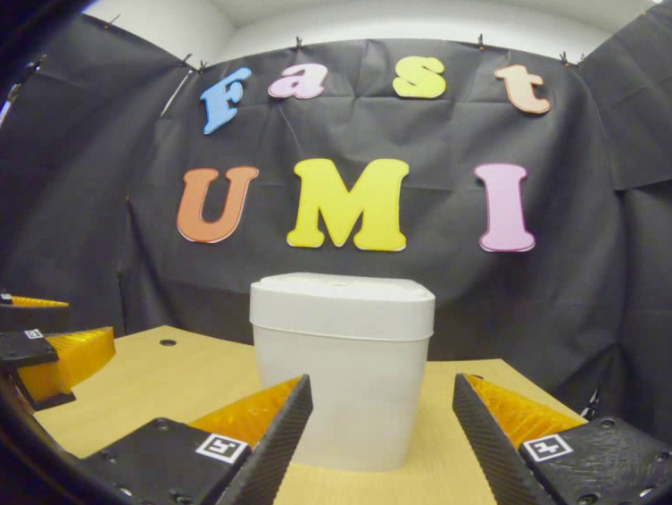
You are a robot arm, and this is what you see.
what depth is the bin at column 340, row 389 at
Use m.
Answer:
0.268m
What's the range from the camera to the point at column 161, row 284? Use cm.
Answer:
91.2cm
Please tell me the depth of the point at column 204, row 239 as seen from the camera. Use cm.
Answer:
89.7cm
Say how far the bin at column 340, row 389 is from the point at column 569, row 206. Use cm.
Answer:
85.7cm
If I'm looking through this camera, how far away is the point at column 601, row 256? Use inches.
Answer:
22.9in
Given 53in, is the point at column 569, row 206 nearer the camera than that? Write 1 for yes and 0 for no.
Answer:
1
